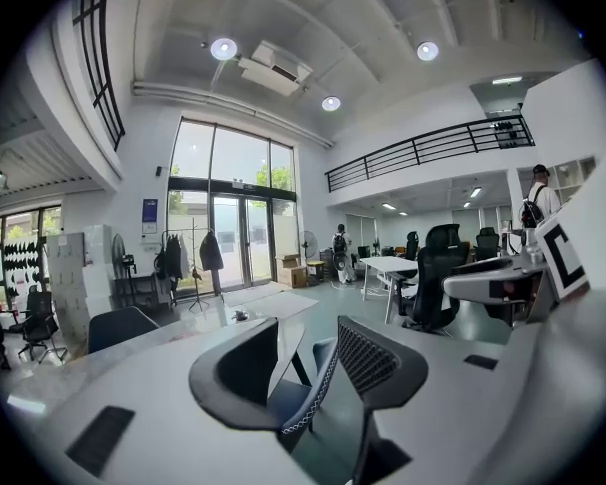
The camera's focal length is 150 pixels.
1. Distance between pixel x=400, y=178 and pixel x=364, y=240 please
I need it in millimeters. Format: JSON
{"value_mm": 4283}
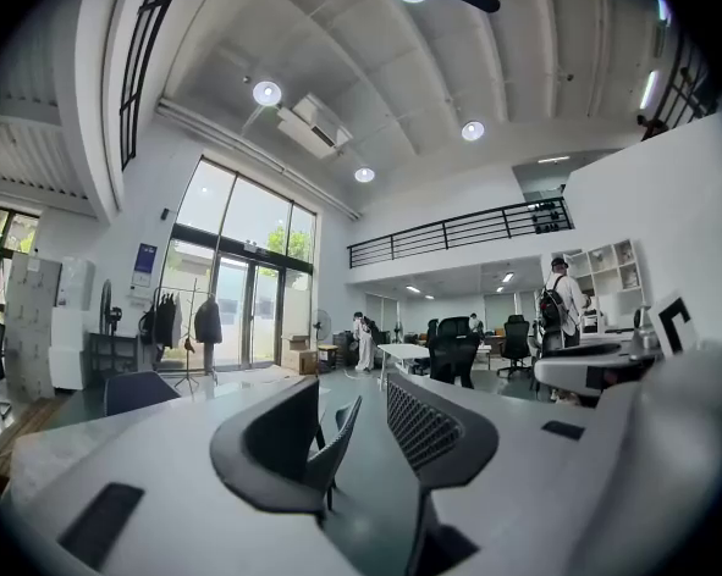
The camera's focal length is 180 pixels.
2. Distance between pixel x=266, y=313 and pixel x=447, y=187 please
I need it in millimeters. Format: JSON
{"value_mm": 5924}
